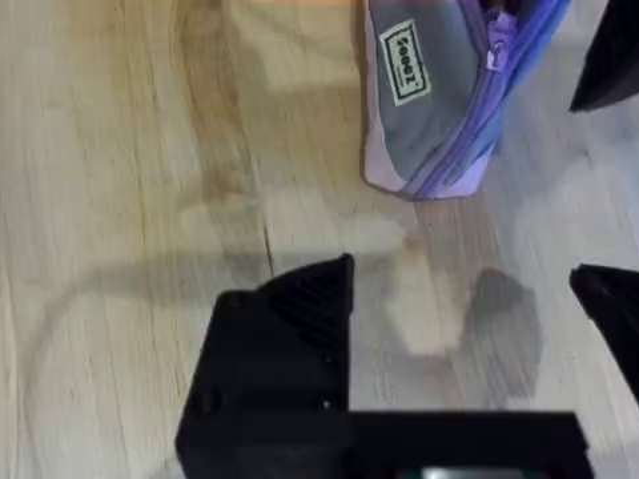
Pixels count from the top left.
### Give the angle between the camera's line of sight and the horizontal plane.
Approx. 80 degrees.

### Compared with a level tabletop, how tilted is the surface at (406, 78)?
Approx. 48 degrees.

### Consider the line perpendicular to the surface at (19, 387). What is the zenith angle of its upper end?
Approx. 0 degrees.

